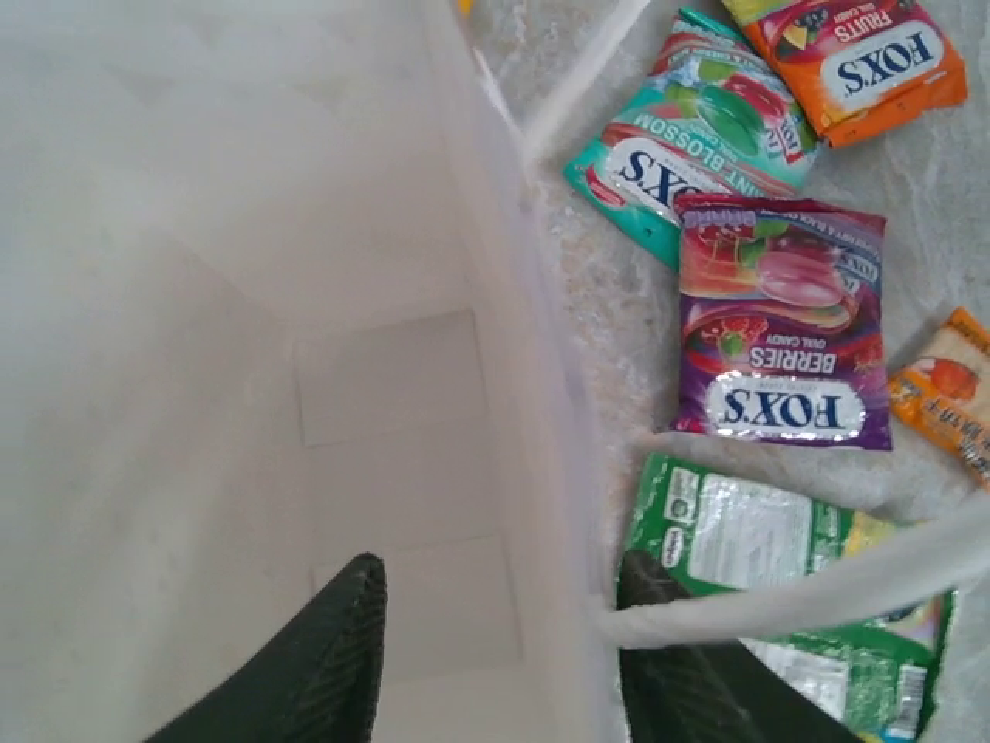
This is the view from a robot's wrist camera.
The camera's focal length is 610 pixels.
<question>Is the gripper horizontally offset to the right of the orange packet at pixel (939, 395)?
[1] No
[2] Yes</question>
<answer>1</answer>
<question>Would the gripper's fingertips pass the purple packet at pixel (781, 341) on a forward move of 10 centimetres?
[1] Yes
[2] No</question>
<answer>2</answer>
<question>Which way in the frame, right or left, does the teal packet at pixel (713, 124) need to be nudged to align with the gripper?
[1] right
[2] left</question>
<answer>2</answer>
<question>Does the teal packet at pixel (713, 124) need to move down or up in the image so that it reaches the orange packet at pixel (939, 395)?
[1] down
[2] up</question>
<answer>1</answer>
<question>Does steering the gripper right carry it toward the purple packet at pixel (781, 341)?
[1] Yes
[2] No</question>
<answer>1</answer>
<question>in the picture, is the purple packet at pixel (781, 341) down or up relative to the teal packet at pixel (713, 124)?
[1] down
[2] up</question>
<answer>1</answer>
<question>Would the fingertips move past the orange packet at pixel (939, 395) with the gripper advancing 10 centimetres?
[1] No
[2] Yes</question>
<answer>1</answer>
